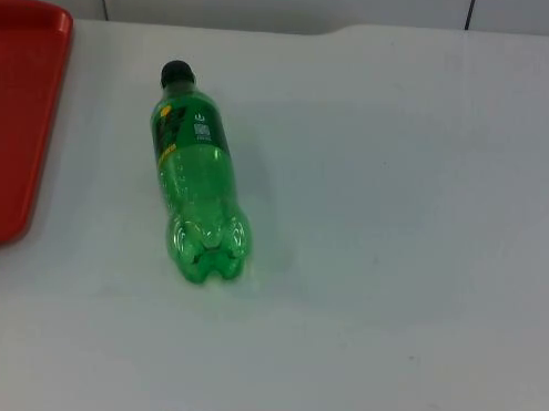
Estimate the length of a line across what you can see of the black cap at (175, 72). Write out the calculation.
Actual size ≈ 2.8 cm
Edges: (160, 75), (191, 70)
Apparent size = √((191 - 160)² + (75 - 70)²) = 31 px
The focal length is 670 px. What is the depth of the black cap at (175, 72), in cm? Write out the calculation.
Distance from the camera = focal length · actual size / apparent size = 670 · 2.8 / 31 = 60.5 cm
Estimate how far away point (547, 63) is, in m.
0.665
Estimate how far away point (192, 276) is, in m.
0.496
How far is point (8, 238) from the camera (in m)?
0.531
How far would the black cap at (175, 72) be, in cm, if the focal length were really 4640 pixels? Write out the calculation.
Distance from the camera = focal length · actual size / apparent size = 4640 · 2.8 / 31 = 419.1 cm
